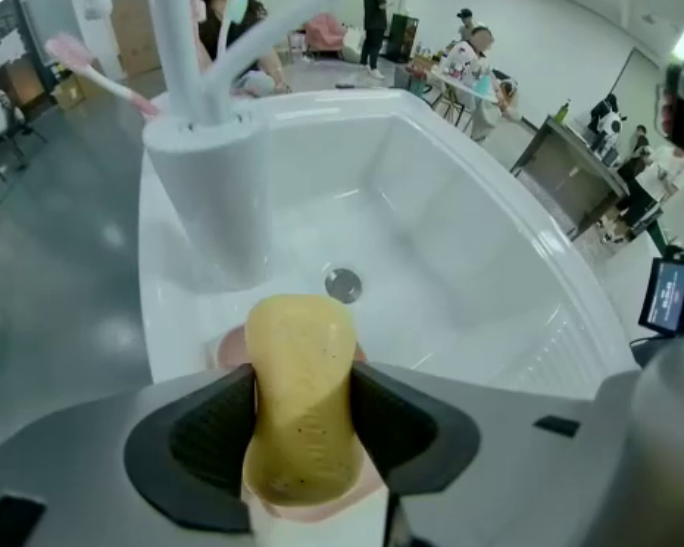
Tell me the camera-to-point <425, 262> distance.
393 millimetres
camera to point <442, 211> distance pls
357 millimetres
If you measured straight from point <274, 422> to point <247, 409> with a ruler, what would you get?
14 millimetres
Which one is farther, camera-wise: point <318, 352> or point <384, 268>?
Point <384, 268>
